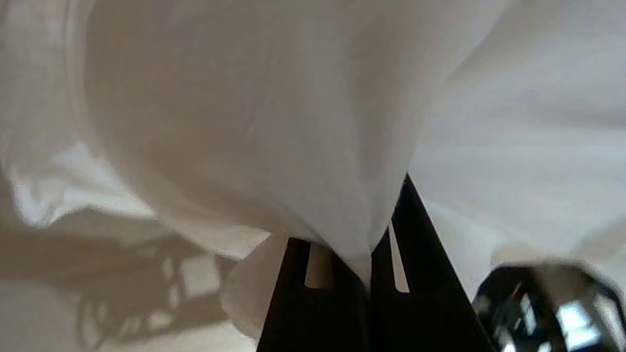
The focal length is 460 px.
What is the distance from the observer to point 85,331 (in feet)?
3.084

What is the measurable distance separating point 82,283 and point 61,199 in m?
0.513

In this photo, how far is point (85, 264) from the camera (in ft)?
3.108

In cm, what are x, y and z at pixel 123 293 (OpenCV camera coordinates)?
(-39.5, 24.3, 94.8)

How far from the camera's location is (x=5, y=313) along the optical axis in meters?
0.935

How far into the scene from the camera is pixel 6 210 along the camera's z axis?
0.857 metres

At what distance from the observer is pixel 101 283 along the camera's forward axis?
0.947 meters

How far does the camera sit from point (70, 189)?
0.503 metres

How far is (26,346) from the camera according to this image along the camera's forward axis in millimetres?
933

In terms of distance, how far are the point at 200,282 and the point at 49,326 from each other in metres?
0.320

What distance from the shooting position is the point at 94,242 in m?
0.950

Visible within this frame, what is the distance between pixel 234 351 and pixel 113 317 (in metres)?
0.261

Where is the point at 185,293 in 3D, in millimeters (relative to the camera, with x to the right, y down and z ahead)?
(-267, 243, 953)

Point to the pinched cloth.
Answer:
(254, 87)
